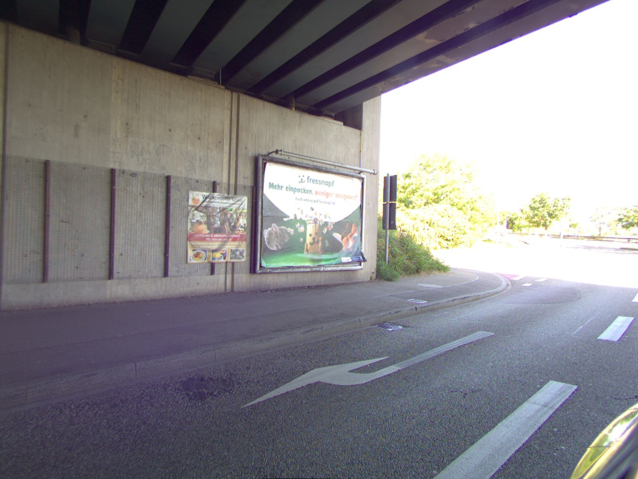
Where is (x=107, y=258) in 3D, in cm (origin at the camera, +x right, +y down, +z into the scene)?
(-394, 35, 715)

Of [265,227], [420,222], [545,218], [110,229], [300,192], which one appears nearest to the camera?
[110,229]

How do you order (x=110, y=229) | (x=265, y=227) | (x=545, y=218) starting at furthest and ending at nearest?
1. (x=545, y=218)
2. (x=265, y=227)
3. (x=110, y=229)

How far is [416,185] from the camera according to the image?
204 feet

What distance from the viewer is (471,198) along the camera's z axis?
180 feet

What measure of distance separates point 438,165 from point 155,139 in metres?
57.6

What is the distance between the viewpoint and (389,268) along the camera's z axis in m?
12.9

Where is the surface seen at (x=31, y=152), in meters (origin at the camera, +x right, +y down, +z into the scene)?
(-4.77, -1.38, 6.29)

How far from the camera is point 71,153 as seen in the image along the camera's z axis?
6.71 meters

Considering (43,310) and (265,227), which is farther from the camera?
(265,227)

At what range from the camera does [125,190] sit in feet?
24.1

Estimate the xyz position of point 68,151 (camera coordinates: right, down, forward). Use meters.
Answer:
(-4.38, -1.48, 6.67)

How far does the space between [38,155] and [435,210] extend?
48.3m

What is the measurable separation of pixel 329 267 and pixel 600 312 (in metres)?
6.19

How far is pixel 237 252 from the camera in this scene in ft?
29.8

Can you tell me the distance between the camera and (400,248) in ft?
52.0

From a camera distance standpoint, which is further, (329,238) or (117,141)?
(329,238)

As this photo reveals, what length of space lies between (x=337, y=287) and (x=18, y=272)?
22.4ft

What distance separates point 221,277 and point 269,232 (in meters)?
1.59

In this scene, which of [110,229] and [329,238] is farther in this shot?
[329,238]

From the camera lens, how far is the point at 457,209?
51881 mm

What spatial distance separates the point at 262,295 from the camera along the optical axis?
8.68m

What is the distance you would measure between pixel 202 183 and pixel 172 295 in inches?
93.5
